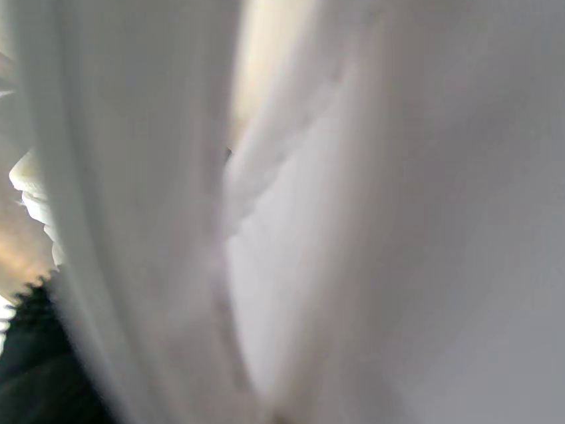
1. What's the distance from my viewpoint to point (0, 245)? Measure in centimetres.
41.4 cm
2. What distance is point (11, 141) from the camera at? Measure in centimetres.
47.6 cm
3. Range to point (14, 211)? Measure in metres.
0.434 m
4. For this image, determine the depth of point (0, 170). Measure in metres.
0.454 m
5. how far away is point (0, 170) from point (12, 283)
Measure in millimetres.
139 mm
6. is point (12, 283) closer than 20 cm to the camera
no
